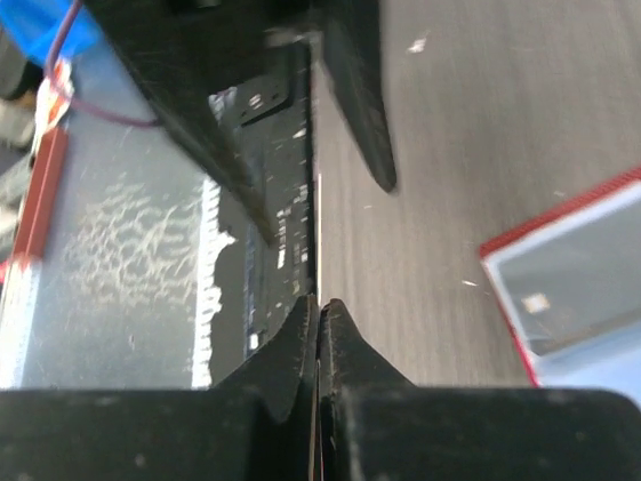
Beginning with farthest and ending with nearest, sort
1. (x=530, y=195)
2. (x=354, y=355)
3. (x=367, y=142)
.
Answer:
(x=530, y=195) > (x=367, y=142) > (x=354, y=355)

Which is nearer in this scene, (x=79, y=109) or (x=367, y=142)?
(x=367, y=142)

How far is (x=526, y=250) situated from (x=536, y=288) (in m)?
0.022

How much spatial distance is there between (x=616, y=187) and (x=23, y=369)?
66.9cm

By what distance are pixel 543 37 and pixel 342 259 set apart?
0.197 m

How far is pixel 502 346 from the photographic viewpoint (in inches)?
10.77

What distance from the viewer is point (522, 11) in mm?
326

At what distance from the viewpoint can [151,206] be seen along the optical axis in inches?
21.18

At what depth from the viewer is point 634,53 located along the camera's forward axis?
10.77 inches

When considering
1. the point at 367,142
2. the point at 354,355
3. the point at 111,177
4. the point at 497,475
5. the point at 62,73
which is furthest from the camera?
the point at 62,73

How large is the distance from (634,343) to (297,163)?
27.9 centimetres

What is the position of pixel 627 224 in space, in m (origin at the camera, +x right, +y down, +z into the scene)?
(0.153, -0.008, 0.242)

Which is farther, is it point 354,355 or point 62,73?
point 62,73

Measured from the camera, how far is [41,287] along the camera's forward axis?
652 millimetres

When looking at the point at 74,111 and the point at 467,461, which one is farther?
the point at 74,111

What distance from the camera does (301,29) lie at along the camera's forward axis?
0.710ft

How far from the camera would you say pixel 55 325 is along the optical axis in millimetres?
602

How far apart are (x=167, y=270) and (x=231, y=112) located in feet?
0.549

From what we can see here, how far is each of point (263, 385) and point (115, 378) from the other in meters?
0.466

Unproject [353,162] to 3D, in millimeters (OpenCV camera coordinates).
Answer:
(26, -60, 382)

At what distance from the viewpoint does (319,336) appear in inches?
4.34

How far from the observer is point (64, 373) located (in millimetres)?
553

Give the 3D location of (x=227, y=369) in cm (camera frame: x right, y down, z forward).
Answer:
(-7.4, 10.4, 39.7)
